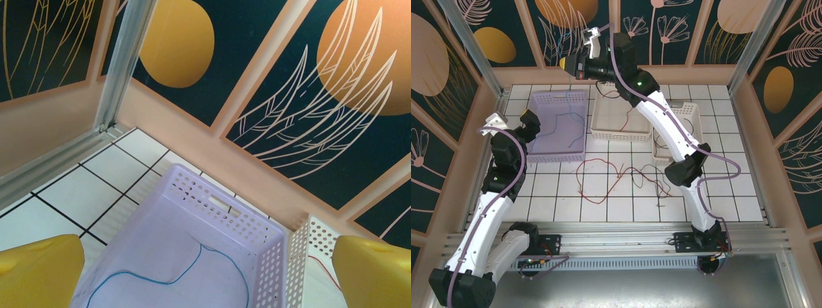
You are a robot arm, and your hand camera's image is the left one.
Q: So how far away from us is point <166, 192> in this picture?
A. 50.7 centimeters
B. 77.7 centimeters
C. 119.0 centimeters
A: A. 50.7 centimeters
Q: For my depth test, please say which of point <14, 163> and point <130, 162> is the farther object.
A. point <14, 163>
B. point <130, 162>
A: B. point <130, 162>
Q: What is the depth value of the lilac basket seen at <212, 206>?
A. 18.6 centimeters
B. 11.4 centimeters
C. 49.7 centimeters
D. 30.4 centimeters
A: C. 49.7 centimeters
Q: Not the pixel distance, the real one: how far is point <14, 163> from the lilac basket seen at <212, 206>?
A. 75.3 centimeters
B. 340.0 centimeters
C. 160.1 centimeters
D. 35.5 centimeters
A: D. 35.5 centimeters
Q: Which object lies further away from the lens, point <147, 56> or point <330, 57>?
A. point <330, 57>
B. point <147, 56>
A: B. point <147, 56>
